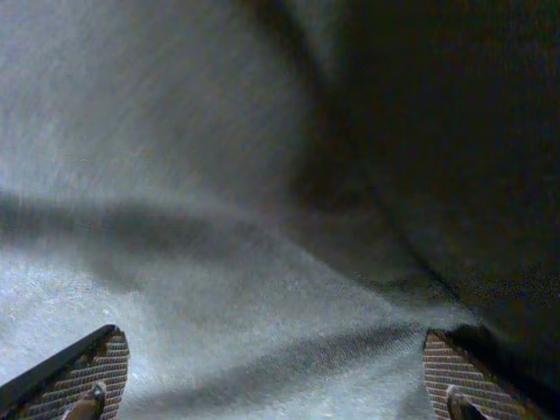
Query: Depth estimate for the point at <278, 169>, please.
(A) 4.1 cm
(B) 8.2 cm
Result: B
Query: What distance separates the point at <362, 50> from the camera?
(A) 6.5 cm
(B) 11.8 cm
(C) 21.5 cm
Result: A
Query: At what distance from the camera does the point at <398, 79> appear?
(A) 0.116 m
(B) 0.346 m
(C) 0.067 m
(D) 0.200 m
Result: C
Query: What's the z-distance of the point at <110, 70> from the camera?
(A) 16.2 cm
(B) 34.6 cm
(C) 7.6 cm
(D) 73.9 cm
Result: C
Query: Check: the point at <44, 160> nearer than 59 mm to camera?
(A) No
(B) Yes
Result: A
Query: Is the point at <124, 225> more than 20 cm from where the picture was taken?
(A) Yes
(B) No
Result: B
